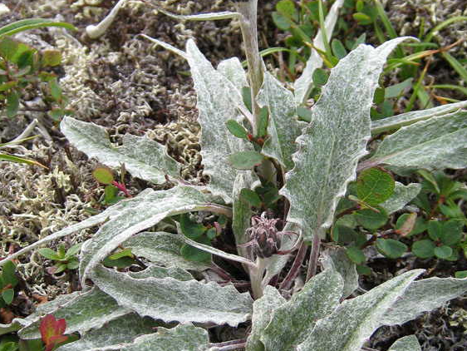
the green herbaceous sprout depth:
19.1 cm
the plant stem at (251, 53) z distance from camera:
19.1 cm
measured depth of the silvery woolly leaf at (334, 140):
18.9 cm
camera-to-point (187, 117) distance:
22.4 cm
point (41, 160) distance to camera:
21.8 cm
